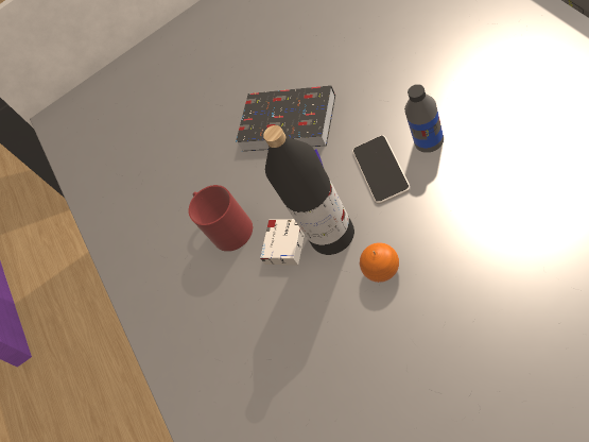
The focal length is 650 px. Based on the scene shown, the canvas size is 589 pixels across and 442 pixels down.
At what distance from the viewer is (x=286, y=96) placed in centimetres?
140.8

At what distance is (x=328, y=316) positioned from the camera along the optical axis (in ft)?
3.742

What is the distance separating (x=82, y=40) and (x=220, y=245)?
74.0cm

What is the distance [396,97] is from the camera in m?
1.346

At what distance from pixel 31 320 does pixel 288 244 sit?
4.919ft

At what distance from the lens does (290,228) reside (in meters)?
1.231

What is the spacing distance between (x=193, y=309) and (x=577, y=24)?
94.2 cm

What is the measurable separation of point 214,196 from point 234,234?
88 millimetres

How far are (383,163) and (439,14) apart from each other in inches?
15.85

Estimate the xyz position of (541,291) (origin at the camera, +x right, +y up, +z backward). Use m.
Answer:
(0.402, -0.114, -1.032)

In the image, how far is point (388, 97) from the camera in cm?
135.3

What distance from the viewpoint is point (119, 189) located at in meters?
1.483

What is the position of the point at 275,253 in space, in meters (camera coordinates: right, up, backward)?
(-0.036, -0.061, -1.214)

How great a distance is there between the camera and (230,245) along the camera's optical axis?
1271mm

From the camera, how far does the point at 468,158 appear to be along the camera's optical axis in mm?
1210

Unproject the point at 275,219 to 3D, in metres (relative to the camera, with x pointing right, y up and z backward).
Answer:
(-0.037, 0.003, -1.255)

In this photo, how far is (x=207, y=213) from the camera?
1295mm
